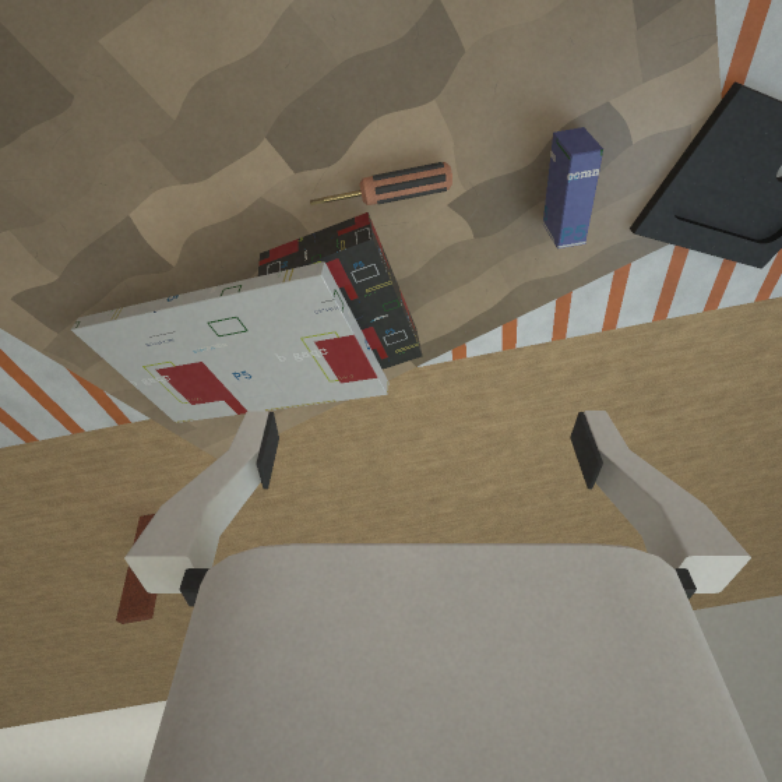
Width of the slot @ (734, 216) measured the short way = 1.2 in
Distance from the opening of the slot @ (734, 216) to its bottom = 0.3 in
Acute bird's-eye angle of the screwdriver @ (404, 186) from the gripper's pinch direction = 8 deg
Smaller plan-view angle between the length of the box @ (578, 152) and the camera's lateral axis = 83 deg
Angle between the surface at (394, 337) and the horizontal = 0 deg
